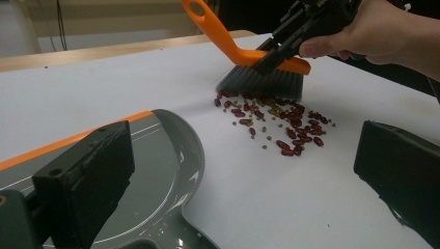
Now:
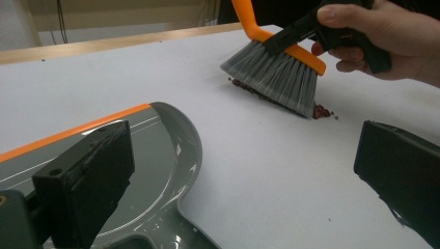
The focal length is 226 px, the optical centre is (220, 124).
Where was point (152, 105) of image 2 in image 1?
[153, 112]
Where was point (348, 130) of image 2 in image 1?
[345, 137]
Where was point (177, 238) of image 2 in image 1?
[182, 243]
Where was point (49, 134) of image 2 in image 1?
[53, 140]
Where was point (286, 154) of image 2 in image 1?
[286, 160]
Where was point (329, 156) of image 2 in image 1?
[327, 162]
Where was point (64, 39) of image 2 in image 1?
[64, 46]
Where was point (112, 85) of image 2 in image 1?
[114, 92]
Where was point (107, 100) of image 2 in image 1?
[109, 107]
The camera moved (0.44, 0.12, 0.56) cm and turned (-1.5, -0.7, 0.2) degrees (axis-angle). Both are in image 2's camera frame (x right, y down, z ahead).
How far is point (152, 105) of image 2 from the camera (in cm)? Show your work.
Match in image 1: (153, 112)
Lens distortion: small
Without the rotation = (153, 112) rotated by (1.5, 0.7, -0.2) degrees = (156, 106)
Parallax in x = 156 - 152 = 4 px, too small to triangulate
Depth ~ 27.2 cm
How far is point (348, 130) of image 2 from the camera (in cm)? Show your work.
Match in image 1: (345, 137)
Lens distortion: small
Without the rotation = (345, 137) rotated by (1.5, 0.7, -0.2) degrees = (349, 131)
Parallax in x = 349 - 348 = 1 px, too small to triangulate
Depth ~ 30.4 cm
